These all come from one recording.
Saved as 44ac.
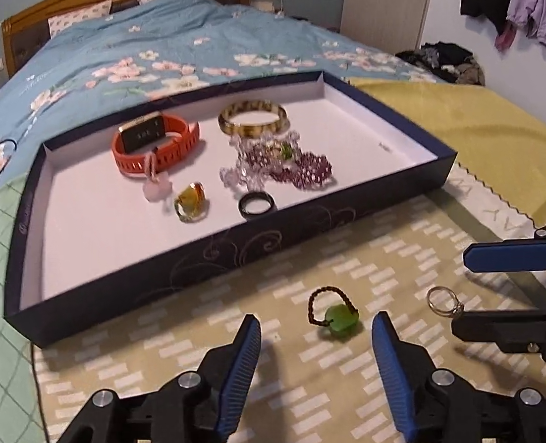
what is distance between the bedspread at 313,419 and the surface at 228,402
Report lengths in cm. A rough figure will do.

5 cm

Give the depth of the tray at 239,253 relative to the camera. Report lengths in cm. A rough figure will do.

15 cm

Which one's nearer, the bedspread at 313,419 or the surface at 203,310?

the bedspread at 313,419

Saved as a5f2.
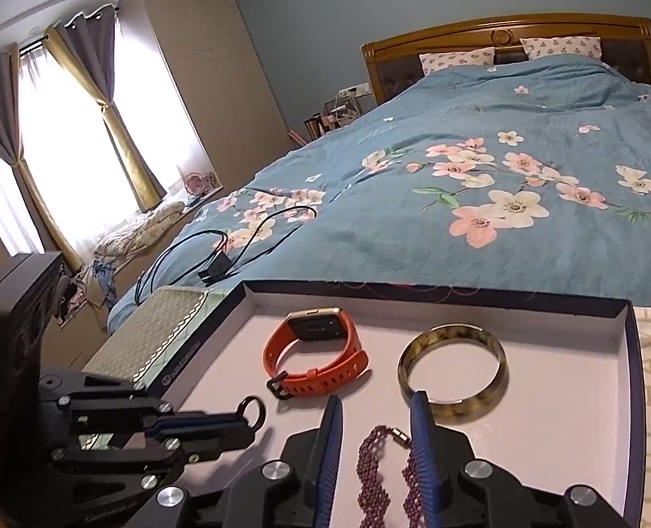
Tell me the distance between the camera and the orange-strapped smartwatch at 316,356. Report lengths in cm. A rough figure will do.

24 cm

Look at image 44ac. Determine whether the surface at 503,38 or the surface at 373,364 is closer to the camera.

the surface at 373,364

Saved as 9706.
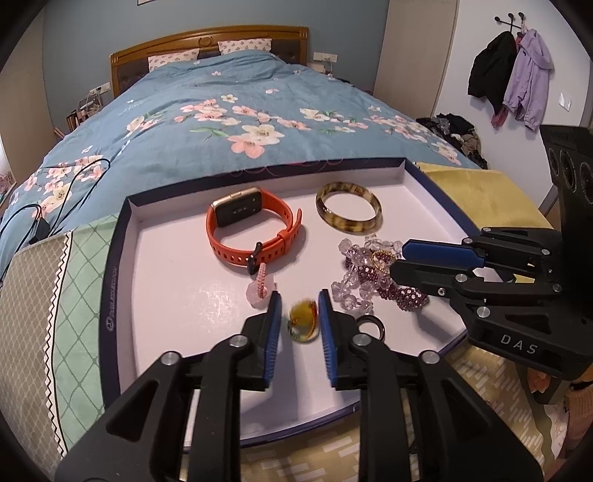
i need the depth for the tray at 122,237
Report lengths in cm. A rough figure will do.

14 cm

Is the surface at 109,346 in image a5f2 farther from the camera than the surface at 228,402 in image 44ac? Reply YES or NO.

YES

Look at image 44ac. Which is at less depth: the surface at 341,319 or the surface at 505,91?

the surface at 341,319

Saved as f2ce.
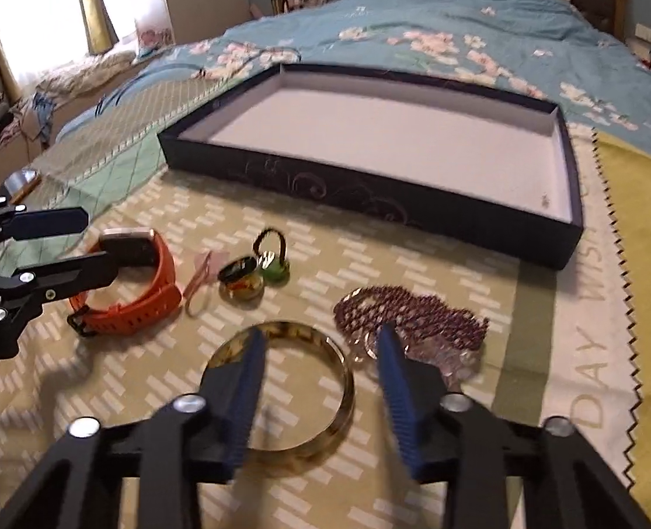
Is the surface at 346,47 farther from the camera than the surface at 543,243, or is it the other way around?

the surface at 346,47

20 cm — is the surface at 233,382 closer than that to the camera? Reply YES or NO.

YES

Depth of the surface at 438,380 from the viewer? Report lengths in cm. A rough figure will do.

9 cm

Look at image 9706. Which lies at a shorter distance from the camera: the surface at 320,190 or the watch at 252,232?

the watch at 252,232

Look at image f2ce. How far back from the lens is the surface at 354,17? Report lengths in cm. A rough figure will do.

95 cm

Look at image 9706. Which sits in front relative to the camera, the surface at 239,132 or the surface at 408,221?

the surface at 408,221

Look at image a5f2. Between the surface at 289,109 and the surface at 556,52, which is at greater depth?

the surface at 289,109

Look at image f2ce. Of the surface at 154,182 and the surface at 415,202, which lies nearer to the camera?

the surface at 415,202

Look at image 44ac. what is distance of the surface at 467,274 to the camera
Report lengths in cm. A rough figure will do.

15 cm

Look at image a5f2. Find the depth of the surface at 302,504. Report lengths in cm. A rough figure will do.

6 cm

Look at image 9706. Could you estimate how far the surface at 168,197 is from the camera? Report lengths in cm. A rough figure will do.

17 cm

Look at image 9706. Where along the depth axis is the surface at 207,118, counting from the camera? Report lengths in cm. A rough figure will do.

46 cm

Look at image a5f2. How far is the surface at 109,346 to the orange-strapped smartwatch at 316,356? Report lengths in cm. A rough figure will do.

35 cm

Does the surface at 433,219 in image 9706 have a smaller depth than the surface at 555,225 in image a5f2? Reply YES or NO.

YES

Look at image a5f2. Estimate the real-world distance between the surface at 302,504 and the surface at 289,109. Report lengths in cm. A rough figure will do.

303 cm

